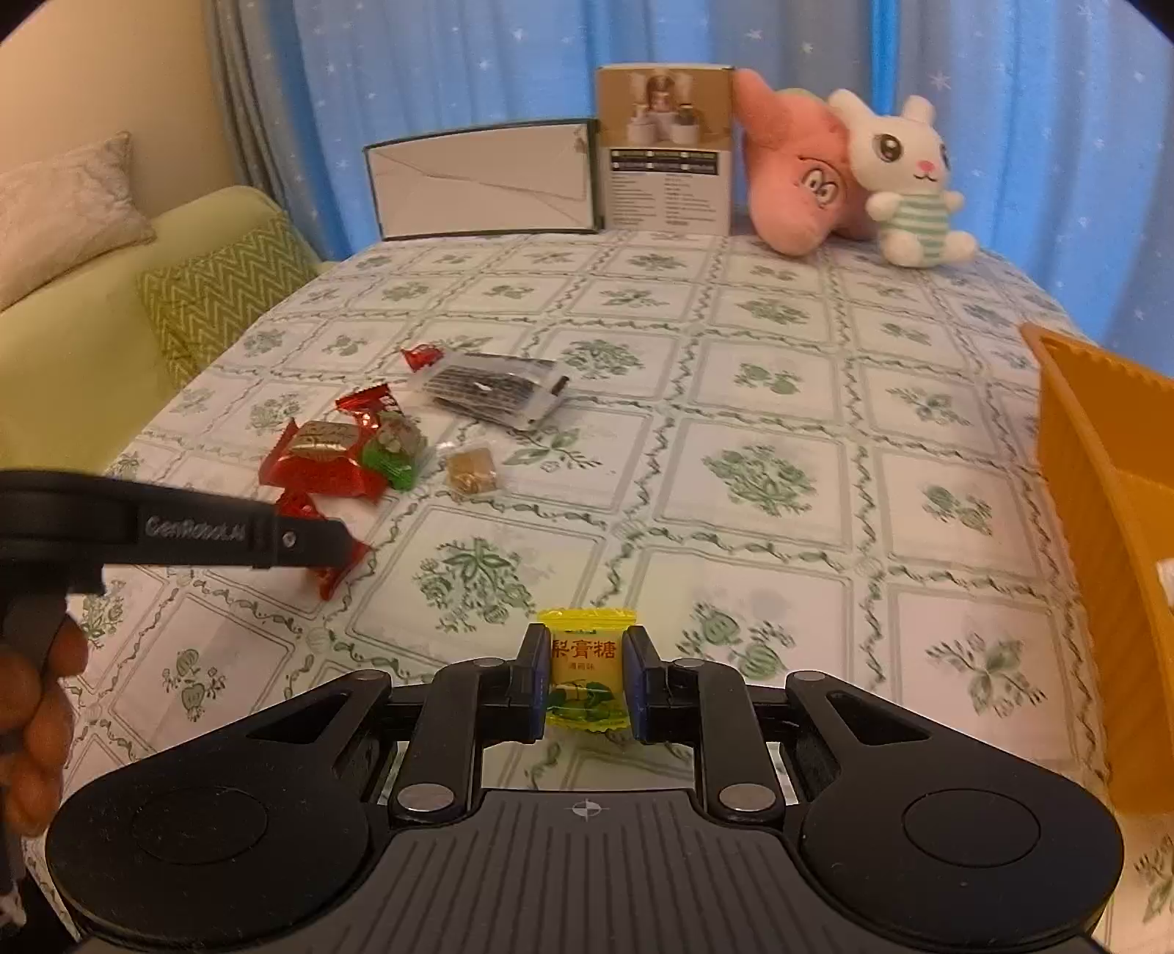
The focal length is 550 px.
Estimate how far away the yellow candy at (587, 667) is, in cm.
14.3
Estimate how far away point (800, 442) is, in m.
0.258
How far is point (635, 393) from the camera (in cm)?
29.9
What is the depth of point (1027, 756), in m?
0.131
